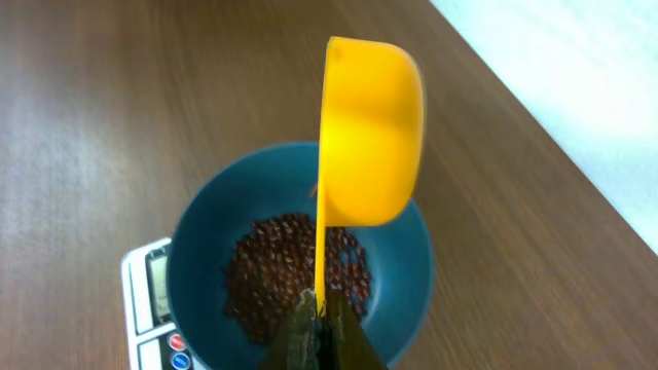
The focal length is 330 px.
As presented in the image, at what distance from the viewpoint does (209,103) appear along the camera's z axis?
41.9 centimetres

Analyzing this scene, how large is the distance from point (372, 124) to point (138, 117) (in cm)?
39.3

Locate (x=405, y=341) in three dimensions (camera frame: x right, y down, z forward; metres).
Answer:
(0.046, 0.090, 0.190)

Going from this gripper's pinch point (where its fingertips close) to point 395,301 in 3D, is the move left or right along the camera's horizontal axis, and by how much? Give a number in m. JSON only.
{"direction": "right", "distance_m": 0.050}

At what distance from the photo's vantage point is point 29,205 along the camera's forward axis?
337 millimetres

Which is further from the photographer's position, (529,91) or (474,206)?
(529,91)

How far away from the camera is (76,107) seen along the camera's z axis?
0.408 m

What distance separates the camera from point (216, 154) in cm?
37.8

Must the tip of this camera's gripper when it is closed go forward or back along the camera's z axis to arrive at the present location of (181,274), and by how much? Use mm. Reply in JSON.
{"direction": "forward", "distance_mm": 127}

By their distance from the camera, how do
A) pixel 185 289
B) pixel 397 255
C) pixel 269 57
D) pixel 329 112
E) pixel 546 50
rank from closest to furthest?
pixel 329 112 → pixel 185 289 → pixel 397 255 → pixel 546 50 → pixel 269 57

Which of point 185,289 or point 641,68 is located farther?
point 641,68

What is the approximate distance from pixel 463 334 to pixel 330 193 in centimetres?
25.9

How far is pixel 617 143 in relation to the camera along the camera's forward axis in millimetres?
340

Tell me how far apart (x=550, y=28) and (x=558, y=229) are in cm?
22.5

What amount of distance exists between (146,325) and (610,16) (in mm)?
501

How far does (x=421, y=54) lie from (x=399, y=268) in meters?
0.354

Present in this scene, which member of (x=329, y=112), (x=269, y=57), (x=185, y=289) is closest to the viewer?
(x=329, y=112)

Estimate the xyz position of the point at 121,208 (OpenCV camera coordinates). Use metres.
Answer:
(-0.209, 0.024, 0.339)

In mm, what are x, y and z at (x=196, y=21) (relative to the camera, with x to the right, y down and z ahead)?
(-197, -249, 506)

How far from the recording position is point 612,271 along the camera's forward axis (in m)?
0.326

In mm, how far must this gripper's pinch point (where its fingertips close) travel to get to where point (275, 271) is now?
180

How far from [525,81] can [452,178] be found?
0.175m

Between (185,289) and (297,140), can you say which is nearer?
(185,289)

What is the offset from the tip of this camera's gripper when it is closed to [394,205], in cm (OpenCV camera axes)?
(2.1, -2.8, 0.9)

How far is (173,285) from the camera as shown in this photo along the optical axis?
0.684ft

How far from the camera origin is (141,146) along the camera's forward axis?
38.0 cm

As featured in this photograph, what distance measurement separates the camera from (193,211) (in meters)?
0.237
